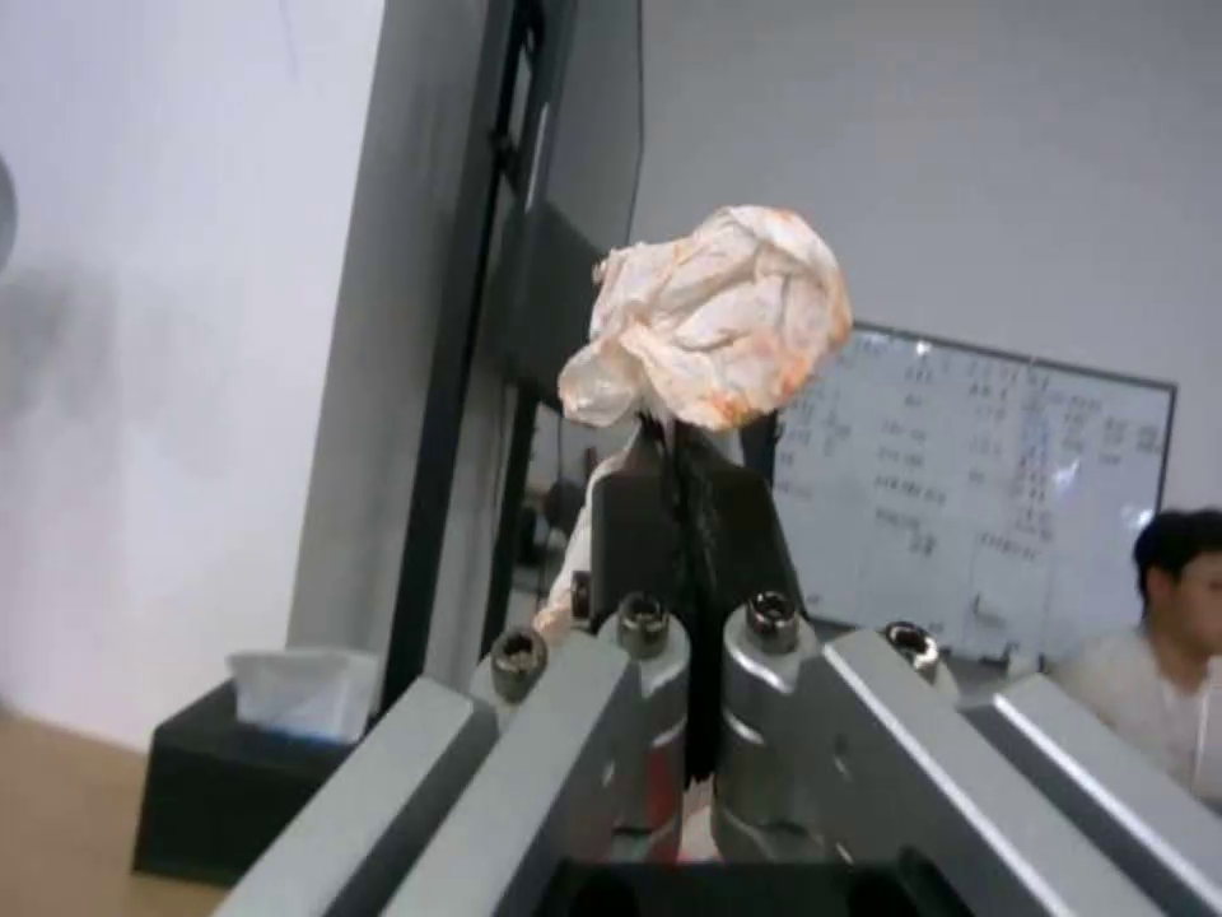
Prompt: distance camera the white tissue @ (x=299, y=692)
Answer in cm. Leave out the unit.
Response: 58.9

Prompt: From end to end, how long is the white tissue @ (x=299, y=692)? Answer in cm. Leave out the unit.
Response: 12.6

